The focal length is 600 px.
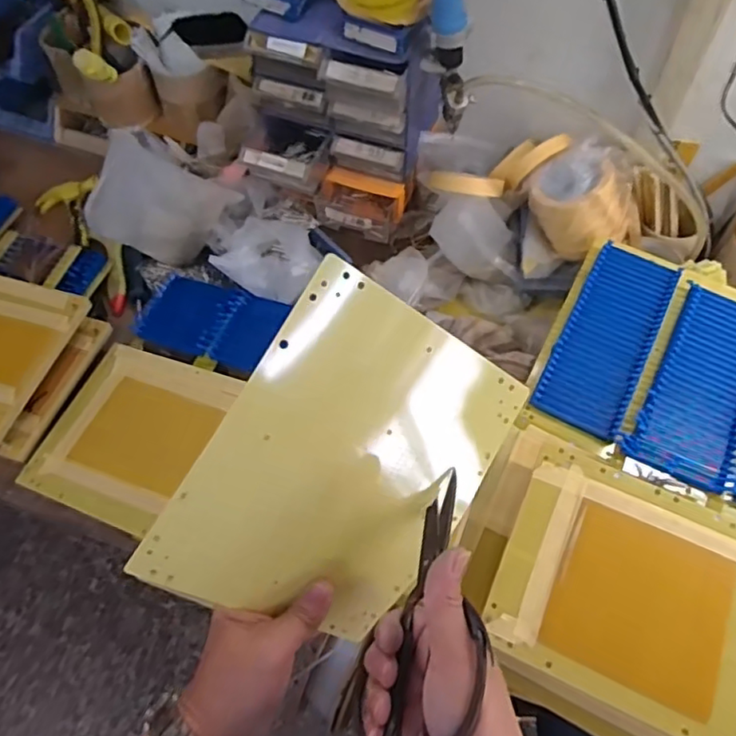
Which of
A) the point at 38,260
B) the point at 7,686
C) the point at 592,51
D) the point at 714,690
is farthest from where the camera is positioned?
the point at 7,686

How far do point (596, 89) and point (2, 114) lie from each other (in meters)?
0.975

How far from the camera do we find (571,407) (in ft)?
2.169

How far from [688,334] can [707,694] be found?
0.378 m

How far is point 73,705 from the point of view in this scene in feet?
4.448

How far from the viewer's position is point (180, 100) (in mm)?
913

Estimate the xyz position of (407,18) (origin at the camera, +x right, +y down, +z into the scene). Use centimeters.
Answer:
(4.5, -39.5, 66.8)

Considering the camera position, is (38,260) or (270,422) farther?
(38,260)

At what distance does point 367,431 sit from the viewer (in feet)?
1.380

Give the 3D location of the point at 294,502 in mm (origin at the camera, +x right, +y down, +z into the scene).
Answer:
(-50, 92, 423)

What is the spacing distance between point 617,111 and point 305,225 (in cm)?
45.3

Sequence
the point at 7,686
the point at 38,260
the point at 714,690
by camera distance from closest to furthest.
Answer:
the point at 714,690 < the point at 38,260 < the point at 7,686

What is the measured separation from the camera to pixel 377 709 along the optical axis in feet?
1.220

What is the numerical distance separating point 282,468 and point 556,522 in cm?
29.2

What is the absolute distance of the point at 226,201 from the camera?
0.840 meters

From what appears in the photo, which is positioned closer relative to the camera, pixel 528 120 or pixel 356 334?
pixel 356 334

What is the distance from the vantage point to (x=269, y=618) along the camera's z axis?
0.445 meters

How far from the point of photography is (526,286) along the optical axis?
0.871 meters

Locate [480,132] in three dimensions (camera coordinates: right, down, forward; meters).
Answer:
(0.161, -0.338, 0.848)

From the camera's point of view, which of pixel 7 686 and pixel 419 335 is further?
pixel 7 686

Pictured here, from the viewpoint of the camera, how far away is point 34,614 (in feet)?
4.749

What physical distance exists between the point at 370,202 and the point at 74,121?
20.95 inches

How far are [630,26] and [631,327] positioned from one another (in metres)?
0.352
